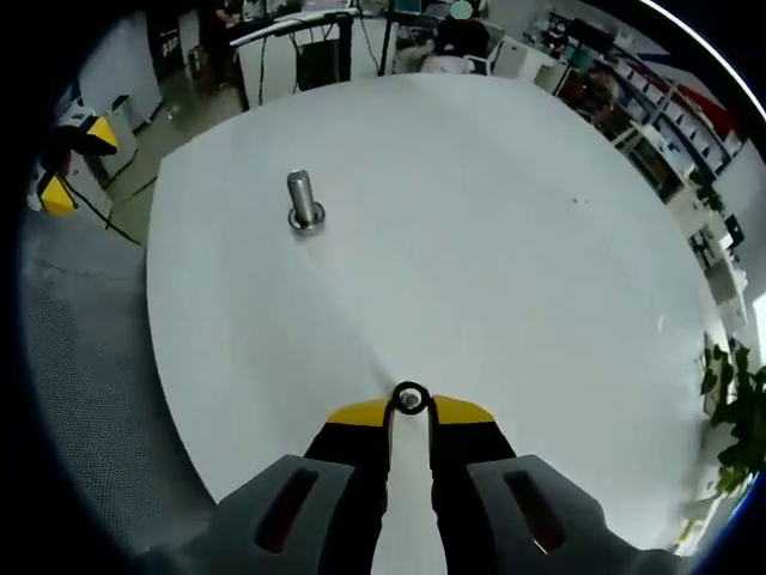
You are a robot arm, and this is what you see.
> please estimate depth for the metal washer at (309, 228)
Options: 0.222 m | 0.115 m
0.222 m
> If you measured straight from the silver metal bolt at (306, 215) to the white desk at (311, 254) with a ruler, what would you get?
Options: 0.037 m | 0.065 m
0.037 m
